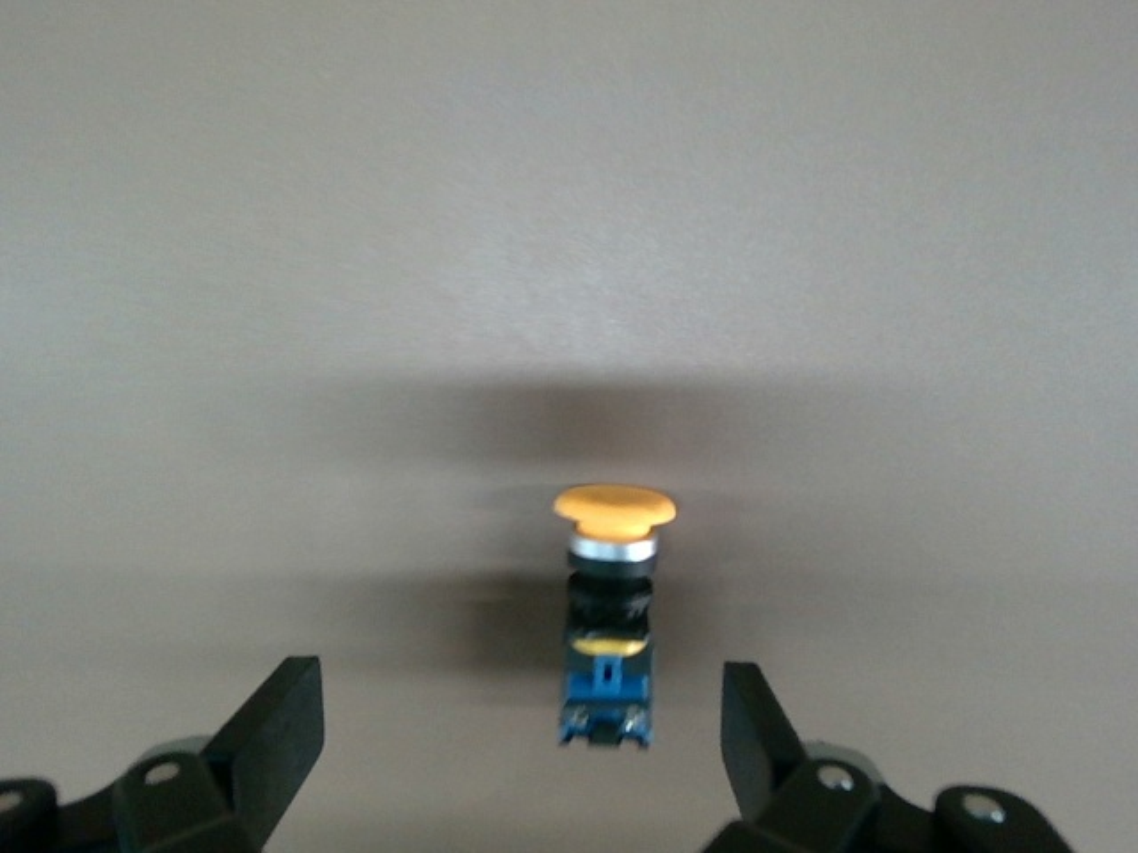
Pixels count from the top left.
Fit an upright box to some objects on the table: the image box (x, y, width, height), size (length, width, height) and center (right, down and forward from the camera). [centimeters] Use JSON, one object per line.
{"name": "yellow push button switch", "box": [553, 483, 123, 61], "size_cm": [3.8, 1.4, 3.0], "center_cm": [1.4, 2.7, 22.6]}

